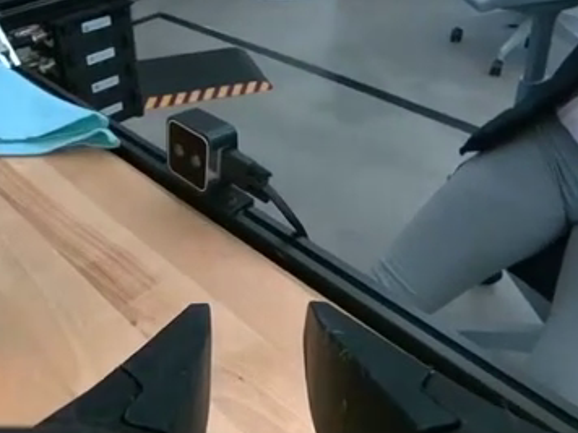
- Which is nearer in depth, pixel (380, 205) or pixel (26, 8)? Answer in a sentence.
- Between pixel (26, 8) and pixel (380, 205), the nearer to the camera turns out to be pixel (26, 8).
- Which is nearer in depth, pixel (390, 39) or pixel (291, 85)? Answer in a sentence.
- Between pixel (291, 85) and pixel (390, 39), the nearer to the camera turns out to be pixel (291, 85).
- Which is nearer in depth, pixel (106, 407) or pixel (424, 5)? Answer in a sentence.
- Between pixel (424, 5) and pixel (106, 407), the nearer to the camera turns out to be pixel (106, 407).
